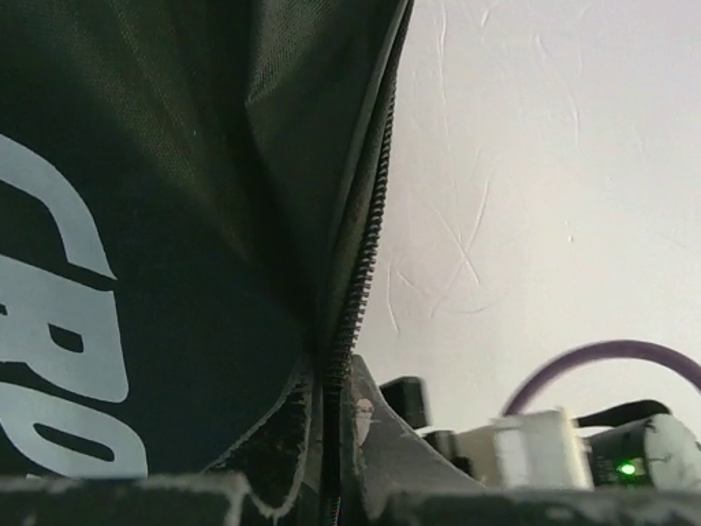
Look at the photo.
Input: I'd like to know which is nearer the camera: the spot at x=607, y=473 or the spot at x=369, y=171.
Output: the spot at x=369, y=171
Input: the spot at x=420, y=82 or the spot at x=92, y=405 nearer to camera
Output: the spot at x=92, y=405
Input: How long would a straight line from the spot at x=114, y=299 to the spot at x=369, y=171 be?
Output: around 10.2 cm
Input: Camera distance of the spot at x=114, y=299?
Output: around 18.4 cm
